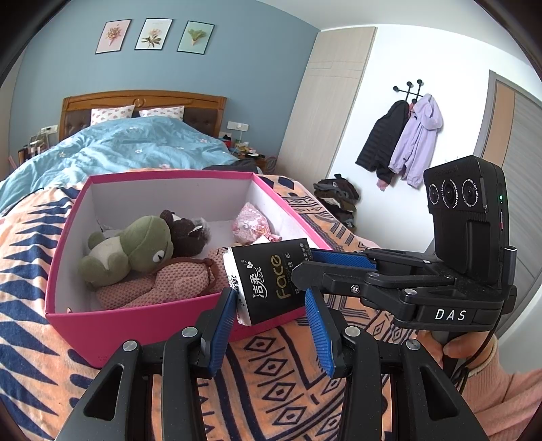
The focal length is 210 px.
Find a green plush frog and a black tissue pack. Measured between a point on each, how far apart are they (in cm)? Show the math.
Green plush frog: at (136, 248), depth ≈ 18.9 cm
Black tissue pack: at (271, 278), depth ≈ 12.7 cm
Difference across the image ≈ 14.6 cm
Depth difference = 18.9 − 12.7 = 6.2 cm
Straight-line distance = √(difference across the image² + depth difference²) = √(14.6² + 6.2²) = 15.9 cm
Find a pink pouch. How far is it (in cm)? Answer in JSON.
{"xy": [251, 226], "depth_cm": 32.8}
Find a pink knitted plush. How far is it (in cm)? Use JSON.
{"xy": [159, 282], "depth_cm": 20.2}
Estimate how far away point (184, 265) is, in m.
0.214
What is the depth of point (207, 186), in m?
0.339
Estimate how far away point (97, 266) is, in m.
0.159
